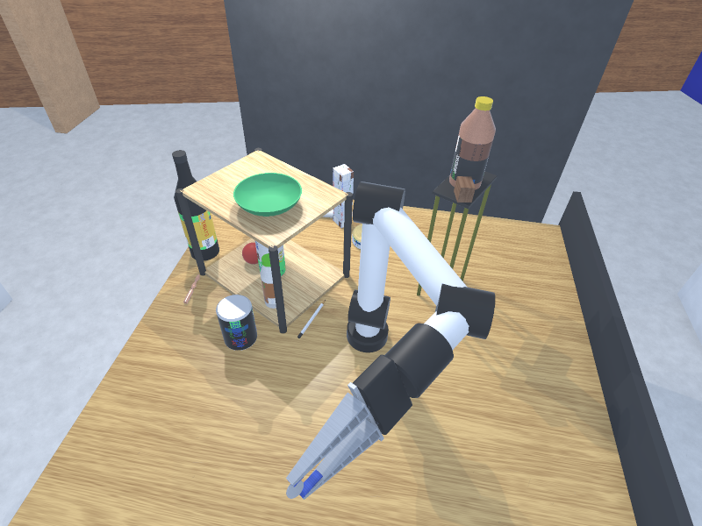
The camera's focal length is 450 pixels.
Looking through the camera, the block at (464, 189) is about 859 millimeters away.
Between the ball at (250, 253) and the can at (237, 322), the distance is 259 millimeters.
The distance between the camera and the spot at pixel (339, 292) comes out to 1132 millimeters.
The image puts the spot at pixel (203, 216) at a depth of 1111 millimeters.
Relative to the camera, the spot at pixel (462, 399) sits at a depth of 929 millimeters.
